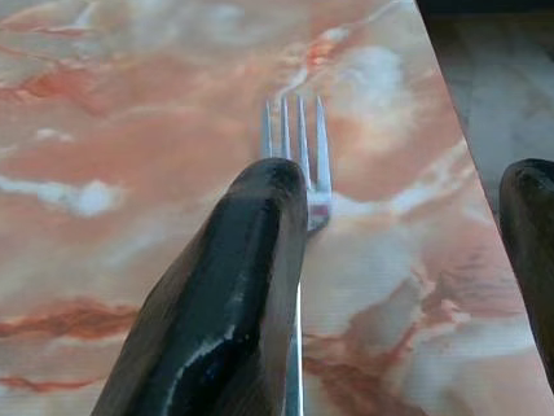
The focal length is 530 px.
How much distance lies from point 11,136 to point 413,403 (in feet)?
0.617

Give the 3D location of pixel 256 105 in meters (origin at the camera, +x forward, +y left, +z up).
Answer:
(0.216, 0.009, 0.043)

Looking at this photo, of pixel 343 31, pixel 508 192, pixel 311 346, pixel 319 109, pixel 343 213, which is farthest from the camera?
pixel 343 31

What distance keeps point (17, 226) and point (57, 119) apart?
65 mm

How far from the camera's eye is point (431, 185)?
168 mm

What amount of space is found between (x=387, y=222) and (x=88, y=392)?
9.3 cm

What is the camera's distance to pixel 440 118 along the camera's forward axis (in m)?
0.194

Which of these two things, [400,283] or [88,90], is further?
[88,90]

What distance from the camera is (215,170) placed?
18.7 cm

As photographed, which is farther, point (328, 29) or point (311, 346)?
point (328, 29)

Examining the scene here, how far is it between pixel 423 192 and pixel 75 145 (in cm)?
13.5

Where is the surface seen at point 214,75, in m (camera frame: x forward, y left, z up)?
(0.239, 0.029, 0.060)

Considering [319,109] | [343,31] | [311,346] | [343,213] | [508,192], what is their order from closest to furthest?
[508,192], [311,346], [343,213], [319,109], [343,31]

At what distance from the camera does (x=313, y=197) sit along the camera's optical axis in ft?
0.553

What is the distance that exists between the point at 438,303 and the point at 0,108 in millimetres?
206

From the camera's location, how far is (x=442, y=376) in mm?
118

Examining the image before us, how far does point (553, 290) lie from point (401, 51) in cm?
18.2

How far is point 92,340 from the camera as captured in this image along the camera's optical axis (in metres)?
0.139

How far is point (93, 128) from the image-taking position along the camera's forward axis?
0.216 metres

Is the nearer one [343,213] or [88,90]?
[343,213]

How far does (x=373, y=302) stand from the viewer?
136mm

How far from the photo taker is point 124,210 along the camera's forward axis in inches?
6.92

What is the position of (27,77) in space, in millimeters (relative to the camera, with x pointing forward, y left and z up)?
(257, 119, 63)
